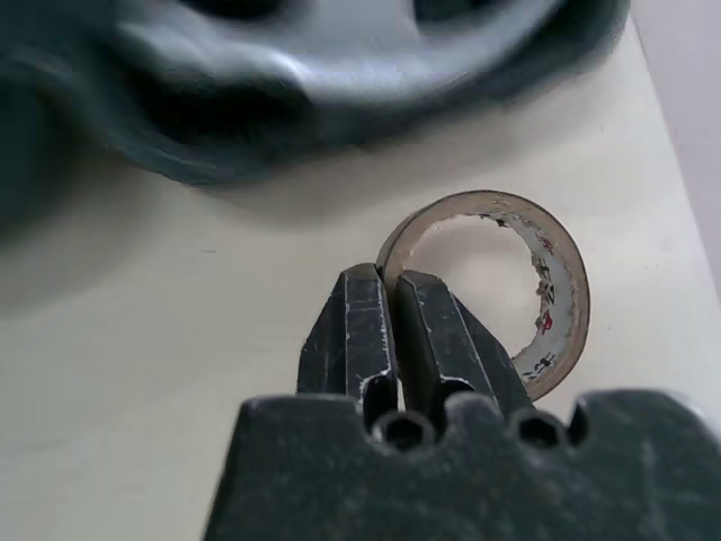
Prompt: how about the surface at column 61, row 212, is it farther than 6 cm from the camera
Response: Yes

Prompt: how about the surface at column 541, row 355, is it farther than 6 cm from the camera
Response: Yes

Prompt: how about the surface at column 181, row 165, is it farther than 5 cm from the camera
Response: Yes

Prompt: how about the surface at column 684, row 407, is it farther than 10 cm from the camera
Response: No

Prompt: how about the surface at column 558, row 160, is it farther than 7 cm from the camera
Response: Yes

Prompt: how about the surface at column 225, row 280, is it farther than 30 cm from the camera
Response: No

Prompt: What's the distance to the surface at column 257, row 151 from the camera position?
Response: 10.1 cm

